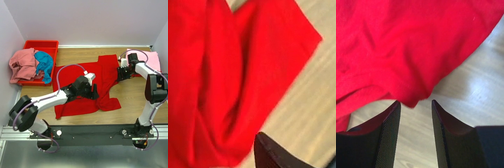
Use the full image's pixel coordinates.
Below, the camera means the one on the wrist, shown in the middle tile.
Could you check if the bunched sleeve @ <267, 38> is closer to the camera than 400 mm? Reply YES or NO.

YES

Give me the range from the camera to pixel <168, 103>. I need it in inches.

8.3 in

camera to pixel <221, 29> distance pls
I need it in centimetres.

24.5 cm

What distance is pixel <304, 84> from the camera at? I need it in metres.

0.325 m

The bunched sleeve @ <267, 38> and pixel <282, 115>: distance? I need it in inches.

2.9 in

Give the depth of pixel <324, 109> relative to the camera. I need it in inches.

13.5 in

